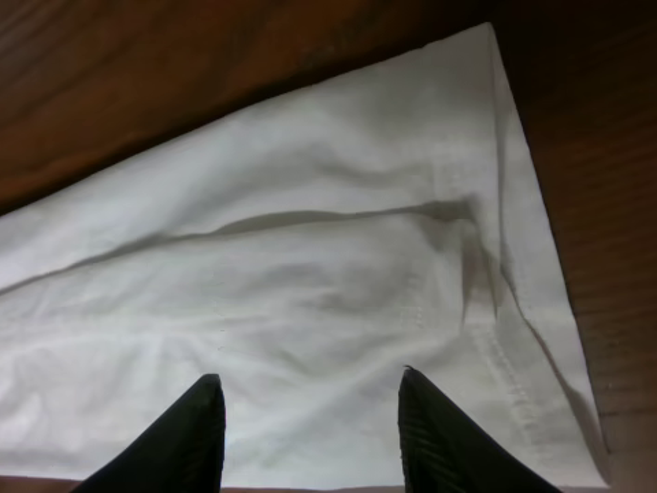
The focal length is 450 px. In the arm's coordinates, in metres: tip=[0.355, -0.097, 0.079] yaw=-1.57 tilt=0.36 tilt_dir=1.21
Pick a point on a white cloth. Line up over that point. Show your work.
White cloth: at (310, 251)
Spot straight below the gripper: (385, 270)
Gap right in the picture ≈ -0.032 m
Gap up in the picture ≈ 0.004 m
Picture right, in the arm's axes = (cos(yaw), sin(yaw)) = (cos(-1.57), sin(-1.57)) = (0.001, -1.000)
Picture up, in the arm's axes = (-sin(yaw), cos(yaw)) = (1.000, 0.001)
Move = gap right × picture right + gap up × picture up = -0.032 × (0.001, -1.000) + 0.004 × (1.000, 0.001) = (0.004, 0.032) m
Target = tip + move = (0.355, -0.097) + (0.004, 0.032) = (0.359, -0.065) m
Length of the move = √(0.004² + 0.032²) = 0.032 m
Lined up to begin with (within 0.02 m)? 0.032 ≥ 0.02, so no
